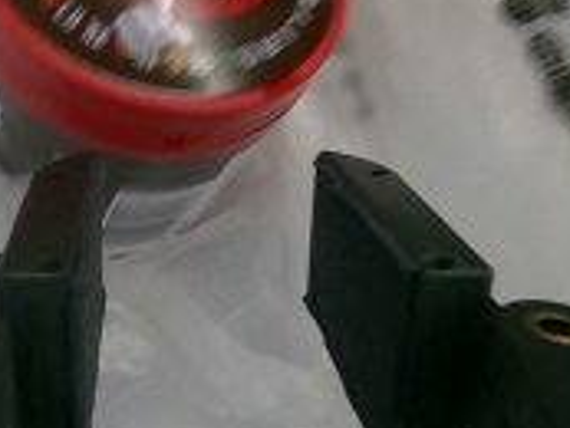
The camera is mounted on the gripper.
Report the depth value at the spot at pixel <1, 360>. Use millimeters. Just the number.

61

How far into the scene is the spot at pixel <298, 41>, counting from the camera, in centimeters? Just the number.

12

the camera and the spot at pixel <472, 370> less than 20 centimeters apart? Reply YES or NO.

YES

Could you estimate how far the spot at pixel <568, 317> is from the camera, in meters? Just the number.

0.08

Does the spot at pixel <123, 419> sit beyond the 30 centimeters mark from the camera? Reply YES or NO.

NO

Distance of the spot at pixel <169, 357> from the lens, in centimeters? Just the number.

16

